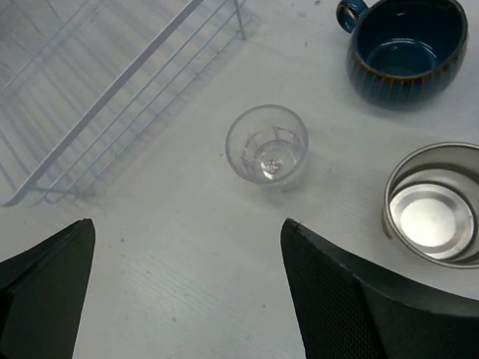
Looking at this photo directly, which side of the picture is the dark blue cup on, left or right? right
If the dark blue cup were reflected across the gripper in the camera view, which side of the gripper would it end up on, left or right? left
